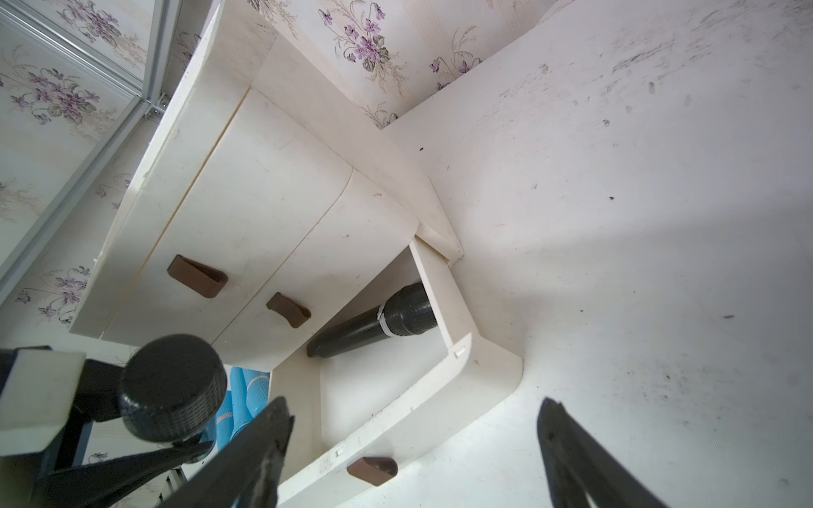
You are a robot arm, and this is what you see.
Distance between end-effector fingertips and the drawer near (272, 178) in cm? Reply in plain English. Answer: It's 16.8 cm.
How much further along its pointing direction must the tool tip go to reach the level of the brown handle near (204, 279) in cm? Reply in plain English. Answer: It's 12.4 cm.
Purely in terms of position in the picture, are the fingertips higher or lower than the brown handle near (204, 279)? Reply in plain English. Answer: In the picture, the fingertips appear lower than the brown handle near (204, 279).
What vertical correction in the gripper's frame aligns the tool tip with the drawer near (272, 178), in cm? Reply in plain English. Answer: It's 4.3 cm up in the gripper's frame.
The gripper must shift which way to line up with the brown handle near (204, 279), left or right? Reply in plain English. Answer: Going by the photo, left.
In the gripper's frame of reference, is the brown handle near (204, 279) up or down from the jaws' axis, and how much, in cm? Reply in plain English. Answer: You'd move 2.8 cm down.
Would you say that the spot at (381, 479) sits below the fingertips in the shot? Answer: Yes.
